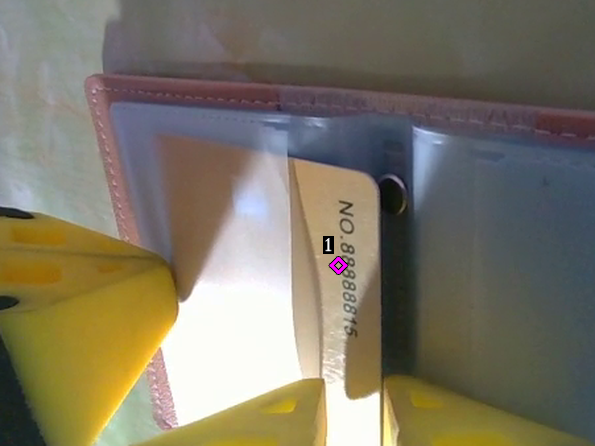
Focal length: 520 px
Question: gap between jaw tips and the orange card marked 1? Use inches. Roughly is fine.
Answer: 1 inch

